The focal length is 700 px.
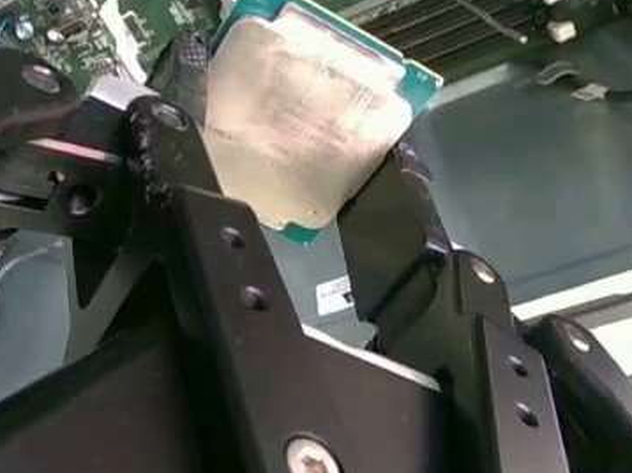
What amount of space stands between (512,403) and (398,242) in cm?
5.1

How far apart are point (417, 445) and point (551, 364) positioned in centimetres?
3.8

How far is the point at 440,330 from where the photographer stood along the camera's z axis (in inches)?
4.42

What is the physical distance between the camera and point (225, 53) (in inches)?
5.21

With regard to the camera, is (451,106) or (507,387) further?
(451,106)

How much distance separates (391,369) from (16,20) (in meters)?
0.279

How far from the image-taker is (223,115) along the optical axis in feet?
0.462

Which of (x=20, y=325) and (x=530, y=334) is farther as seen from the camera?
(x=20, y=325)

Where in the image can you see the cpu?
[308, 119]

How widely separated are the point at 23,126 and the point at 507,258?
199 millimetres

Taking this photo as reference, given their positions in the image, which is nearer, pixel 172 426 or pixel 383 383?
pixel 172 426

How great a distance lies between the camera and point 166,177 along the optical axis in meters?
0.096

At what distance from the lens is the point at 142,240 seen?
9.3cm

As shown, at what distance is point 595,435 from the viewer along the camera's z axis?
107 mm

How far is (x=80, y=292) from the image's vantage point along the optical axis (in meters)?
0.104

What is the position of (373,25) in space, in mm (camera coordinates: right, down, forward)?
(26, -96, 315)

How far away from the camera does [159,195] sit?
92 mm

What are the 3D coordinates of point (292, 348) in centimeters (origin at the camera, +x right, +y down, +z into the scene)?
(-0.3, 1.2, 7.7)
